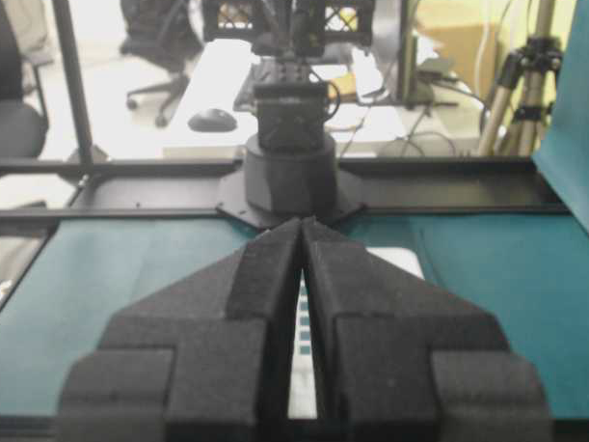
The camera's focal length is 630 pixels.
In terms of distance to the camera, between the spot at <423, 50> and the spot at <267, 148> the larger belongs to the spot at <423, 50>.
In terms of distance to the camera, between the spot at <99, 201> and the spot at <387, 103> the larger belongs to the spot at <387, 103>.
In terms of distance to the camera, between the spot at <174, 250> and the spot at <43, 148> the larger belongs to the spot at <43, 148>.
